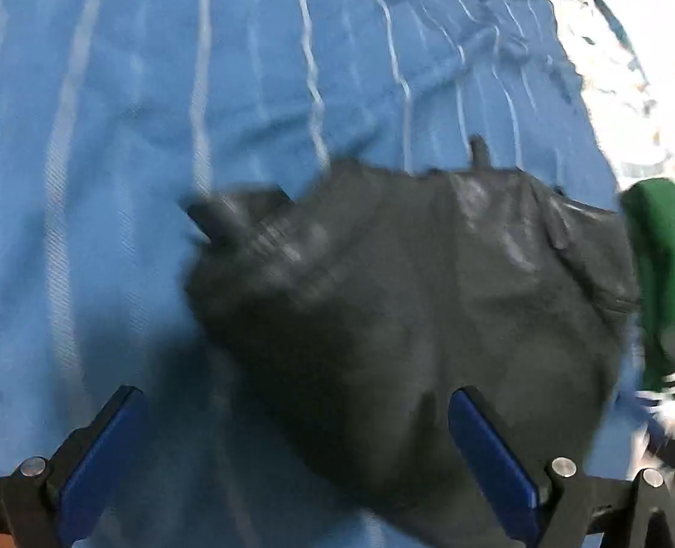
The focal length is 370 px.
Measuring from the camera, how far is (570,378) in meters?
0.23

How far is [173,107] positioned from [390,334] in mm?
136

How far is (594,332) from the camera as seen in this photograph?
0.26 meters

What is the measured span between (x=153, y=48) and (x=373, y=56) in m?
0.13

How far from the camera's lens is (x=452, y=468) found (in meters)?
0.15

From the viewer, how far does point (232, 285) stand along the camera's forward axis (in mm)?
138

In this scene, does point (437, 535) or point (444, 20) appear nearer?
point (437, 535)

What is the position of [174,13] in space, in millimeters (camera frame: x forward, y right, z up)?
(142, -81, 137)

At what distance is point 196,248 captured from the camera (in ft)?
0.45

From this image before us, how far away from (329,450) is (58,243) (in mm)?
138

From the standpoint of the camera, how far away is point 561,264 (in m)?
0.25

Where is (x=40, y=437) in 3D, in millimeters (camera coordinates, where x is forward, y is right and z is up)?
(97, -113, -64)

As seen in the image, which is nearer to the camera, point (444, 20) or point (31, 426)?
point (31, 426)

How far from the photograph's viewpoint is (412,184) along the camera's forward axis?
0.19m

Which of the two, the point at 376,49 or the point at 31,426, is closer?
the point at 31,426

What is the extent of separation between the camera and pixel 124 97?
12.7 cm

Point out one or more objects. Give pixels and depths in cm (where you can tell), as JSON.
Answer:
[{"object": "green garment", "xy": [667, 263]}, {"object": "black padded garment", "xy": [414, 305], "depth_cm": 17.0}]

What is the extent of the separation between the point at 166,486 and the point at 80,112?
16.0 centimetres
